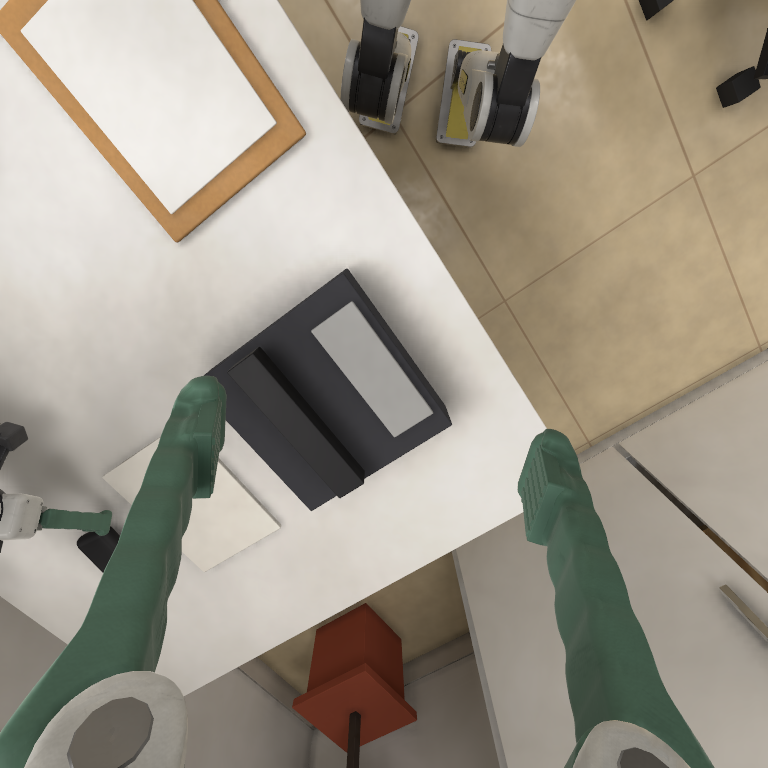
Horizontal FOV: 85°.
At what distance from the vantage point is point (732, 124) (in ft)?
3.633

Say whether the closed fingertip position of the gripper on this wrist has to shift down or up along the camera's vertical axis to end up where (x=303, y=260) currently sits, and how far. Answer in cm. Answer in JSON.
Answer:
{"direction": "up", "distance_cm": 17.4}

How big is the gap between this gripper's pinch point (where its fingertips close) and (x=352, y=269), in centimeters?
37.8

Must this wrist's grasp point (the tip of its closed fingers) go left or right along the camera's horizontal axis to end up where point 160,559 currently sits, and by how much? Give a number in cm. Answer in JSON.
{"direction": "left", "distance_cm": 4.5}

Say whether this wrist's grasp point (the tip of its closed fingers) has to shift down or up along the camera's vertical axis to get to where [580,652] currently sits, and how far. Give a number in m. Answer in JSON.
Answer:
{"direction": "down", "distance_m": 0.038}

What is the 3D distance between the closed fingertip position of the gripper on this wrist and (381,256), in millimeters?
379

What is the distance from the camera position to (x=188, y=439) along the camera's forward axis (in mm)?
129

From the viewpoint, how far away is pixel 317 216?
0.492 m

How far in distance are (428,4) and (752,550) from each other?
57.79 inches

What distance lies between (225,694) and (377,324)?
70.57 inches

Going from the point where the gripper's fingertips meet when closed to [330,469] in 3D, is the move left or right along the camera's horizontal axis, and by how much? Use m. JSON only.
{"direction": "left", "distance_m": 0.064}

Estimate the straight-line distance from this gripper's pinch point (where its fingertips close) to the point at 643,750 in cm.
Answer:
12.4

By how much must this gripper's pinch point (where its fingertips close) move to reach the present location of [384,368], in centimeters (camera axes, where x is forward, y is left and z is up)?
(31.7, -0.3, 4.1)

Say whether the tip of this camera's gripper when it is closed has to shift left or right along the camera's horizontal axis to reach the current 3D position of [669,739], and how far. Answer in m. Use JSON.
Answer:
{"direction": "right", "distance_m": 0.050}

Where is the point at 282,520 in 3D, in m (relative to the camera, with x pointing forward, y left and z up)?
(0.648, 0.159, -0.214)

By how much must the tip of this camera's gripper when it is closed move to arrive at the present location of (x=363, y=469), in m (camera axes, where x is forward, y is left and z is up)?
(0.369, 0.025, -0.090)

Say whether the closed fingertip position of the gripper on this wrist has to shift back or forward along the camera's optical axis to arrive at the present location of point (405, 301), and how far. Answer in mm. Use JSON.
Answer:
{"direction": "forward", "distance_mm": 354}

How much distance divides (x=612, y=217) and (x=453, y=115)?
53.6cm

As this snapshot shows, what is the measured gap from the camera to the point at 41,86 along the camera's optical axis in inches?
17.46

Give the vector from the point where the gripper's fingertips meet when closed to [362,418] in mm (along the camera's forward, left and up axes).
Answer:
(346, 25, -21)
